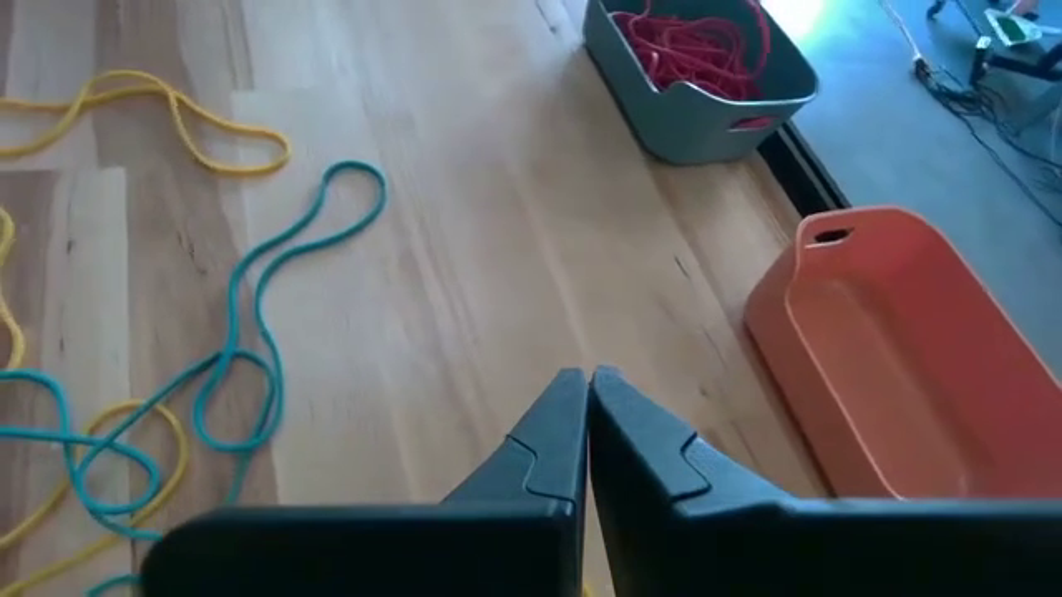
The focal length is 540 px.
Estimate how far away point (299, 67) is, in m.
0.292
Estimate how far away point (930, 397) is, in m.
0.286
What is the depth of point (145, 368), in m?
0.197
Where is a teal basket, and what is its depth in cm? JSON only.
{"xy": [684, 121], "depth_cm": 30.1}
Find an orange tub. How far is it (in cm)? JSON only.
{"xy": [920, 387], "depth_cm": 28.9}
